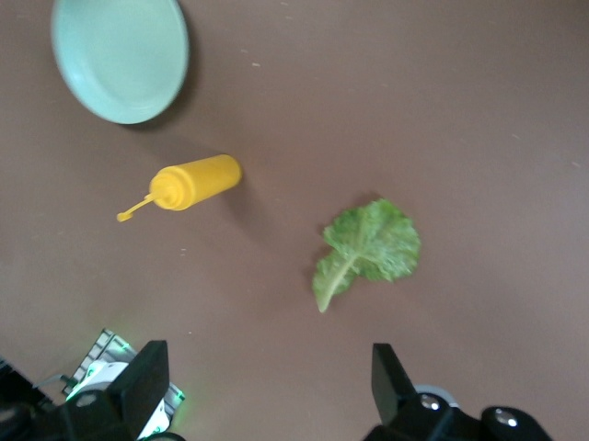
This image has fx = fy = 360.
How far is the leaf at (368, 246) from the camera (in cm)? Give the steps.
Physical span ≈ 13.6 cm
Endpoints: (317, 269), (412, 228)
Span in pixels = √((412 - 317)² + (269 - 228)²) = 103 px
Depth = focal length × physical span / span in pixels = 360 × 13.6 / 103 = 47.5 cm
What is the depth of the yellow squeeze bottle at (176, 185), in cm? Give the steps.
Physical span ≈ 4.6 cm
Endpoints: (172, 166), (182, 209)
Span in pixels = √((182 - 172)² + (209 - 166)²) = 44 px
Depth = focal length × physical span / span in pixels = 360 × 4.6 / 44 = 37.6 cm
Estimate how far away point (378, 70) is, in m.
0.42
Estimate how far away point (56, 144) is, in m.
0.56
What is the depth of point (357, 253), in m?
0.46
